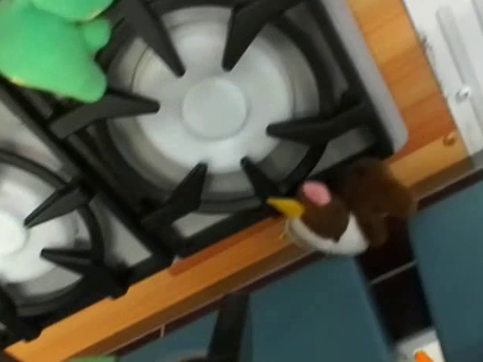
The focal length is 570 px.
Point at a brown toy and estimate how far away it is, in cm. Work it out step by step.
Position in the image: (337, 218)
Endpoints: (289, 235), (406, 188)
Apparent size = sqrt((406 - 289)^2 + (235 - 188)^2) = 126 px
True size ≈ 6.2 cm
Depth = focal length * true size / apparent size = 570 * 6.2 / 126 = 28.0 cm
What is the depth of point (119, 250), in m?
0.319
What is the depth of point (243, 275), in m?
0.366
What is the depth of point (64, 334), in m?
0.381
